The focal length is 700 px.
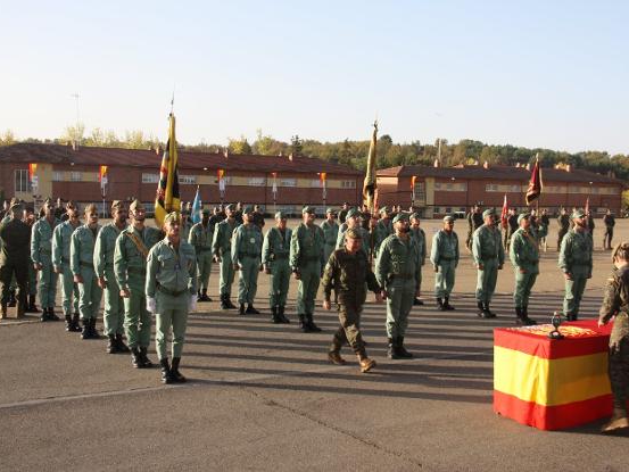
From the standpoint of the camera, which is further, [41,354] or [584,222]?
[584,222]

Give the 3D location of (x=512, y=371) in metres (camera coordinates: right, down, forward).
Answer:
(2.06, 1.41, 7.28)

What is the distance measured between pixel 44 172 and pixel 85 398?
56.2 meters

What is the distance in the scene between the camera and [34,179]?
169 ft

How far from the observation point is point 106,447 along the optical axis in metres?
6.35

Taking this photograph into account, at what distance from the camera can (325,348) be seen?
10.9 meters

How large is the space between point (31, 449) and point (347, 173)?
67579 millimetres

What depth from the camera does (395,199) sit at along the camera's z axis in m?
75.6

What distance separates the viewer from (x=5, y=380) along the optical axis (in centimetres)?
869

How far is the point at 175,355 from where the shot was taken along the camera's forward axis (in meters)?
8.65

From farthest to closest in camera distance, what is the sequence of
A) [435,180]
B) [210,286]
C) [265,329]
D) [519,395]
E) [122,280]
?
[435,180]
[210,286]
[265,329]
[122,280]
[519,395]

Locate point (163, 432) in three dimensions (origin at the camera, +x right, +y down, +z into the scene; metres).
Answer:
(-1.45, 1.88, 6.77)

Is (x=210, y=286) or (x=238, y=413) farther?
(x=210, y=286)

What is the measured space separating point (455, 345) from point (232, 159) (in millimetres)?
60364

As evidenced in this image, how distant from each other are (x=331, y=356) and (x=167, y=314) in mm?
2441

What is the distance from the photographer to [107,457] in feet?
20.0

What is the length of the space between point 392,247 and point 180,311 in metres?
3.37

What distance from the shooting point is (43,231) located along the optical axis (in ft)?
43.2

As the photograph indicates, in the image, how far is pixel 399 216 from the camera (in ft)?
36.0

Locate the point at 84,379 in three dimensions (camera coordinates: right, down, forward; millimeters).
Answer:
(-2851, 1779, 8794)

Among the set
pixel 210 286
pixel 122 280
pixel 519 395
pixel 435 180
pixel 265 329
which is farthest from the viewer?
pixel 435 180

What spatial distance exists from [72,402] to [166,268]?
1.91 metres
